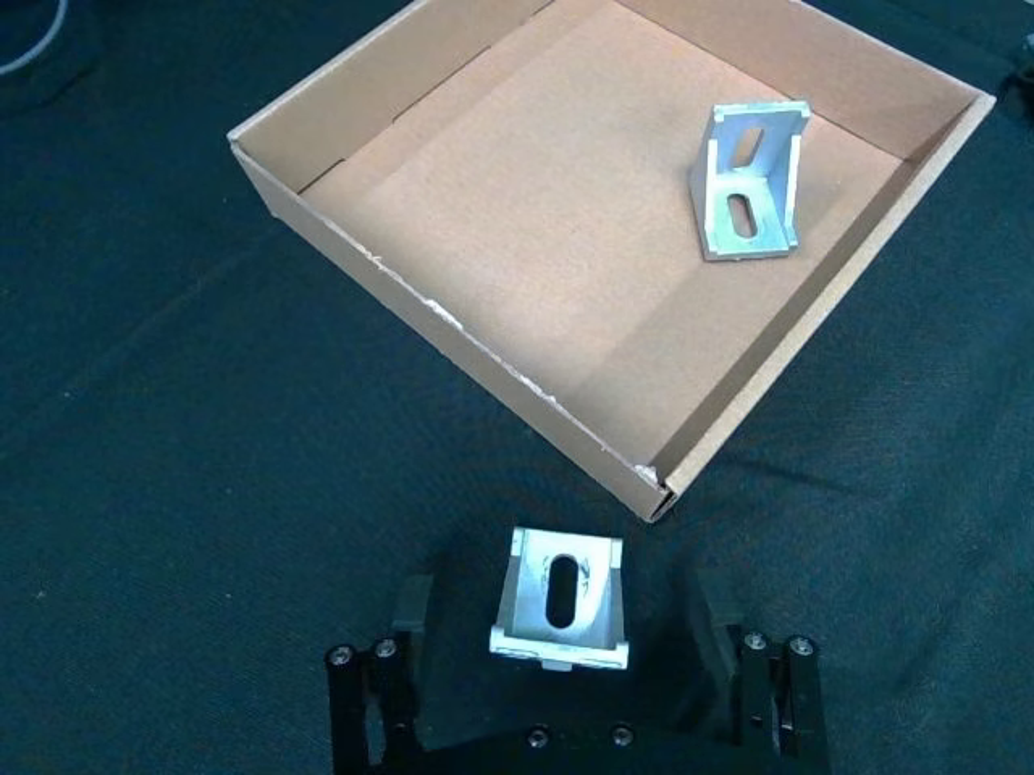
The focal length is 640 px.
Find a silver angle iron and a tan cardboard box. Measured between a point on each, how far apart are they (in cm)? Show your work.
Silver angle iron: pixel (561, 593), depth ~ 19.0 cm
Tan cardboard box: pixel (469, 346), depth ~ 20.2 cm
Gap across the image ~ 8.0 cm
Depth gap = 20.2 - 19.0 = 1.2 cm
Total distance = sqrt(gap across the image**2 + depth gap**2) = sqrt(8.0**2 + 1.2**2) = 8.1 cm
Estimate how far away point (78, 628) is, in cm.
20.0
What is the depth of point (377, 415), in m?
0.228
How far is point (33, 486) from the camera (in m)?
0.219
